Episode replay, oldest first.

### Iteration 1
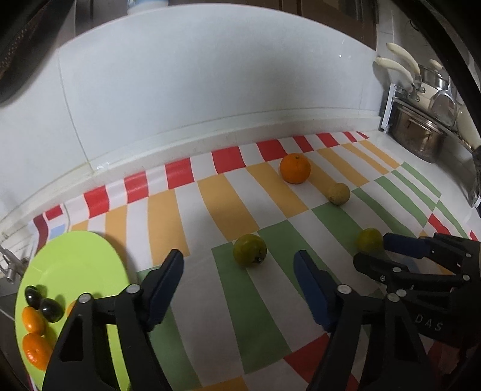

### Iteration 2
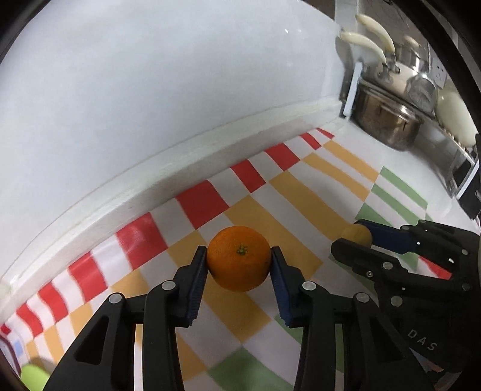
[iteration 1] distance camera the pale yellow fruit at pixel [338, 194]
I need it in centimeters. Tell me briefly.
Approximately 19.3 cm.
